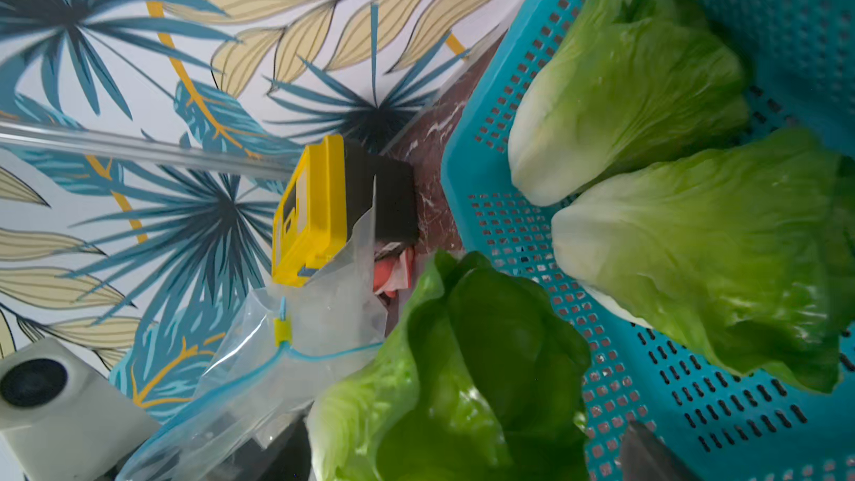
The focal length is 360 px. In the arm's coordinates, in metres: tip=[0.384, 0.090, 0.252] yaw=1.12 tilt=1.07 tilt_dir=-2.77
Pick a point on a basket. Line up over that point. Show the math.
Basket: pixel (841, 472)
Where the gripper would land: (580, 408)
Gap right in the picture ≈ 0.037 m
Gap up in the picture ≈ -0.045 m
Picture right, in the arm's axes = (cos(yaw), sin(yaw)) = (cos(1.12), sin(1.12)) = (0.436, 0.900)
Picture up, in the arm's axes = (-sin(yaw), cos(yaw)) = (-0.900, 0.436)
Move = gap right × picture right + gap up × picture up = 0.037 × (0.436, 0.900) + (-0.045) × (-0.900, 0.436) = (0.057, 0.014) m
Goal = tip + move = (0.384, 0.090) + (0.057, 0.014) = (0.441, 0.104) m
Distance to move = √(0.057² + 0.014²) = 0.059 m
Lined up to begin with (within 0.02 m)? 0.059 ≥ 0.02, so no
